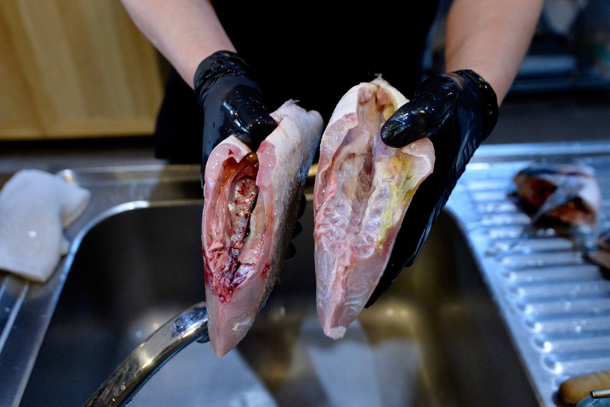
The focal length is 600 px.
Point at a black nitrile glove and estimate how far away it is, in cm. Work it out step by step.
Pixel: (453, 143)
Edges: (366, 306), (465, 69)
Apparent span = sqrt((465 - 366)^2 + (306 - 69)^2) = 257 px
Physical span: about 19.5 cm
Distance = focal length * physical span / apparent span = 600 * 19.5 / 257 = 45.5 cm
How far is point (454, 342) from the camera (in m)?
0.599
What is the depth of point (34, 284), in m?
0.560
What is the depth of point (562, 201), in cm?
62.7
